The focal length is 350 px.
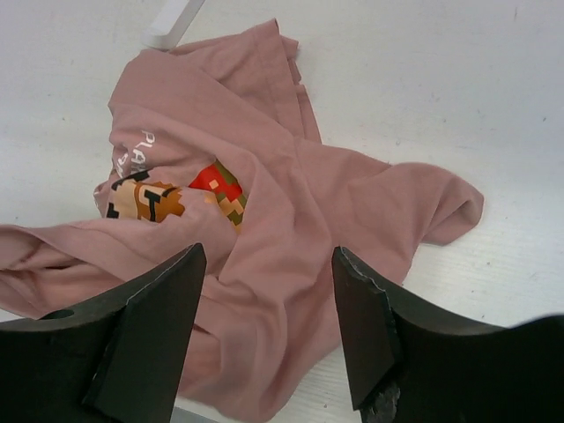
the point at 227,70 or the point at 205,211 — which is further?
the point at 227,70

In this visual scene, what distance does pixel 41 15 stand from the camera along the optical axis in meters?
0.478

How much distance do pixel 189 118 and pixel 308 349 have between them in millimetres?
239

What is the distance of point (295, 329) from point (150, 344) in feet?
0.659

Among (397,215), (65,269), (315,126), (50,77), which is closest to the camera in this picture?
(65,269)

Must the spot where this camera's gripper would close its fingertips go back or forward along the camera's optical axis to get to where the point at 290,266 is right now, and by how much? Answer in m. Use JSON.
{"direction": "forward", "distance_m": 0.122}

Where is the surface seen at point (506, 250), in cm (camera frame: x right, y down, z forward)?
(18.7, 2.8, 28.5)

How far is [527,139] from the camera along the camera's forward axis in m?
0.301

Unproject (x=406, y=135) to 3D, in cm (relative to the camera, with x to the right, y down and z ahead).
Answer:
(11.8, -7.7, 32.6)

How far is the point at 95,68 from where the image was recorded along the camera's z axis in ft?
1.424

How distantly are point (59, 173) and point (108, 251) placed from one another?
0.803 feet

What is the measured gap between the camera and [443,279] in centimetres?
29.1

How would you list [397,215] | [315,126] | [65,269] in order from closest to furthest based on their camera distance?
[65,269], [397,215], [315,126]

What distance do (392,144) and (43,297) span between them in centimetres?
30.7

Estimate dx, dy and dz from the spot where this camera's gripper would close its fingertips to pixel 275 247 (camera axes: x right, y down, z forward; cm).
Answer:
(0.1, 0.7, 12.4)

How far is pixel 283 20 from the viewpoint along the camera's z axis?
1.270 feet

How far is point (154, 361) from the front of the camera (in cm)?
9.6

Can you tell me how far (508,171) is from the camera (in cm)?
29.9

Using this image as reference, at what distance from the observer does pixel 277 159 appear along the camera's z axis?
32.1 centimetres

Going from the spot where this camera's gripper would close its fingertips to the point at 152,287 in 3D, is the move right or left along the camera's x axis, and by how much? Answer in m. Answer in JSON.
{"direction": "left", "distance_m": 0.030}

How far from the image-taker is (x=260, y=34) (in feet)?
1.101

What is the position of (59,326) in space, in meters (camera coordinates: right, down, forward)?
(-0.041, 0.020, 0.063)

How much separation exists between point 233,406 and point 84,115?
1.231 ft

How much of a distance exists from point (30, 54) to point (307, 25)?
1.256 feet

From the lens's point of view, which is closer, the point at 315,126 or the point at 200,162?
the point at 200,162

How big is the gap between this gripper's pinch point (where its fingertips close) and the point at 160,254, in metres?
0.120
